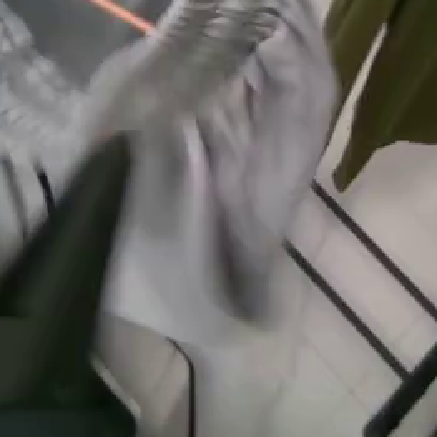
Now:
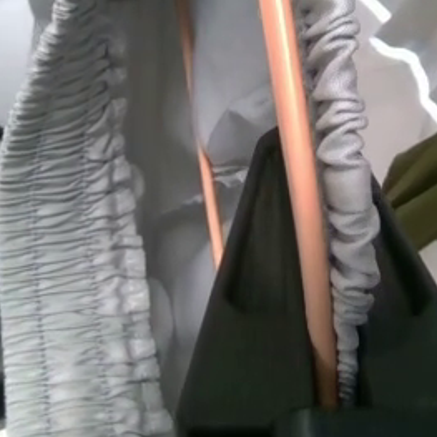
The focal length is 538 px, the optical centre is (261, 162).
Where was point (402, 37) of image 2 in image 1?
out of view
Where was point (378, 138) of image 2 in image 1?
hidden
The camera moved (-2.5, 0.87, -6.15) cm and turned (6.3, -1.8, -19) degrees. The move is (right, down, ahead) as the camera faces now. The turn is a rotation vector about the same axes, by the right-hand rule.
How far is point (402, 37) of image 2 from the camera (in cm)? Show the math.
Match in image 1: out of view, so can't triangulate
Estimated depth ≈ 161.6 cm
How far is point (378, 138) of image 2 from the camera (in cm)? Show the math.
Match in image 1: hidden, so can't triangulate
Estimated depth ≈ 147.9 cm
